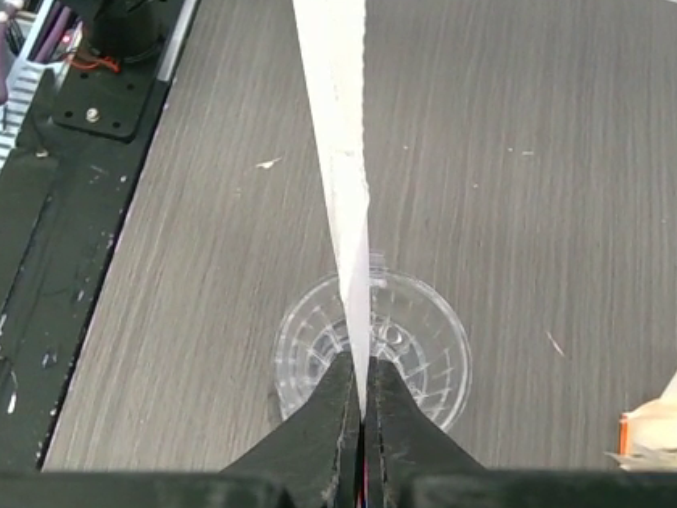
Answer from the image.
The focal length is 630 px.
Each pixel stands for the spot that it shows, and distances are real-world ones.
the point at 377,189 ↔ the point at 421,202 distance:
40 mm
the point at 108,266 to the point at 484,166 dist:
339 mm
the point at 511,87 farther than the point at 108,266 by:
113 mm
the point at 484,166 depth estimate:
586 mm
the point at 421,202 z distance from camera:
565 mm
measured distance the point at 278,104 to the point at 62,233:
216 mm
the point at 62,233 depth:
516 mm
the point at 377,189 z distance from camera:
566 mm
